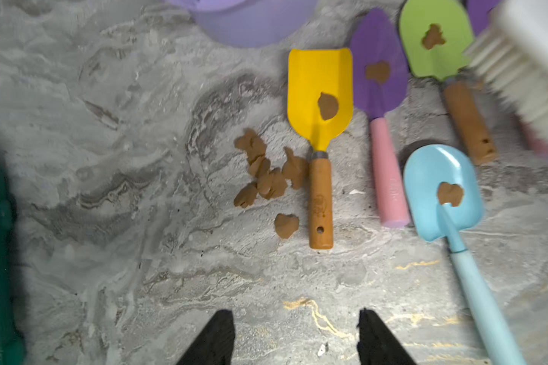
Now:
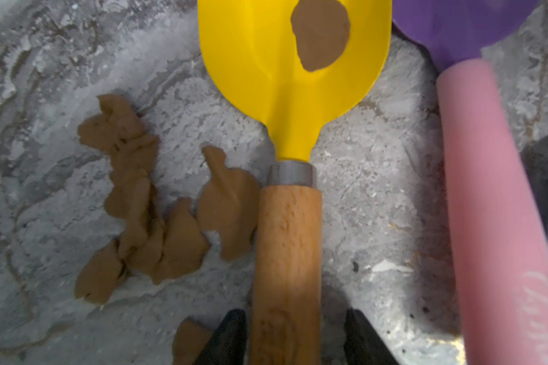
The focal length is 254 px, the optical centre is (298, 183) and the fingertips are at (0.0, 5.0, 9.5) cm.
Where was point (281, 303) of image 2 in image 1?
[320, 193]
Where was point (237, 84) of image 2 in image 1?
[298, 124]
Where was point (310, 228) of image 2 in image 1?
[328, 172]
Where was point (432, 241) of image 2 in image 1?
[371, 182]
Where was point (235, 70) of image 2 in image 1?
[297, 120]
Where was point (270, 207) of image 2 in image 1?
[314, 166]
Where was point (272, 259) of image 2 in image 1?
[316, 181]
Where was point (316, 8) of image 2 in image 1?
[326, 98]
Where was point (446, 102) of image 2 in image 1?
[372, 132]
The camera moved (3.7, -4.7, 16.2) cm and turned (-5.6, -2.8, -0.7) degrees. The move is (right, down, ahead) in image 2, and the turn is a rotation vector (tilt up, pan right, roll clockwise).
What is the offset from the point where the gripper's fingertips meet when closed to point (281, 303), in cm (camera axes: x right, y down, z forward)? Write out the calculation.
Match in image 1: (320, 193)
Lens distortion: small
Corrected for the turn = (320, 193) rotated by (5.6, 2.8, 0.7) degrees = (333, 168)
Disparity in y = 168 - 303 = -135 px
Pixels from centre = 168 - 183 = -15 px
Depth = (focal length * move down - pixels from centre * move ahead) / disparity = (254 * (-4.7) - (-15) * 16.2) / (-135) = (-1193.8 - (-243)) / (-135) = -950.8 / (-135) = 7.0 cm
Right of the camera ~ -0.5 cm
Down from the camera ~ 3.1 cm
Offset = (right, down, depth) - fingertips = (-0.5, 3.1, 7.0) - (0.0, 5.0, 9.5) = (-0.5, -1.9, -2.5) cm
Between the fingers? no
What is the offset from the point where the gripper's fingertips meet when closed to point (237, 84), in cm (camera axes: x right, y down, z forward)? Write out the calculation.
Match in image 1: (298, 124)
Lens distortion: small
Corrected for the turn = (298, 124) rotated by (5.6, 2.8, 0.7) degrees = (312, 97)
Disparity in x = 312 - 237 = 75 px
Pixels from centre = 312 - 298 = 14 px
Depth = (focal length * move right - pixels from centre * move ahead) / disparity = (254 * 3.7 - 14 * 16.2) / 75 = (939.8 - 226.8) / 75 = 713 / 75 = 9.5 cm
Right of the camera ~ -2.3 cm
Down from the camera ~ -3.5 cm
Offset = (right, down, depth) - fingertips = (-2.3, -3.5, 9.5) - (0.0, 5.0, 9.5) = (-2.3, -8.5, 0.0) cm
Between the fingers? no
